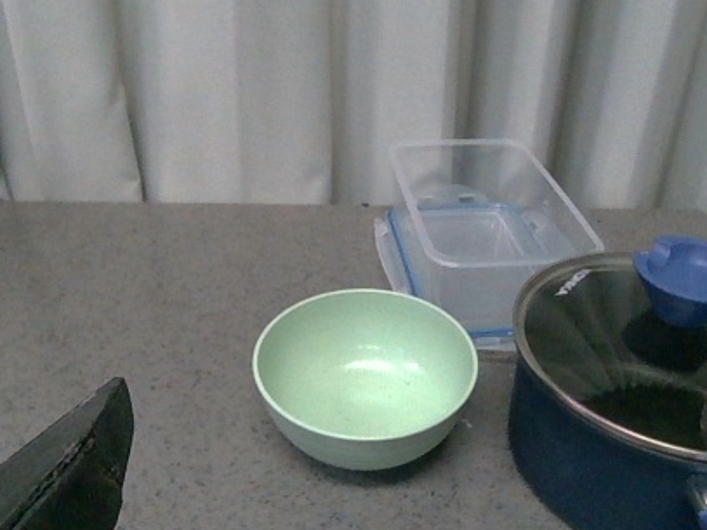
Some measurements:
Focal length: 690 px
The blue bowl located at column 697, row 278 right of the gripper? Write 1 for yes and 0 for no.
1

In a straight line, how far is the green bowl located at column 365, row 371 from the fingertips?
38.0 centimeters

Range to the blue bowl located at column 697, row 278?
35.7 centimeters

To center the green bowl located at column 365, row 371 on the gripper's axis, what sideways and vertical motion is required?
right: 0.3 centimeters, then down: 24.5 centimeters

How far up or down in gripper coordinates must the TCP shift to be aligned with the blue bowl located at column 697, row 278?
down: 12.6 centimeters

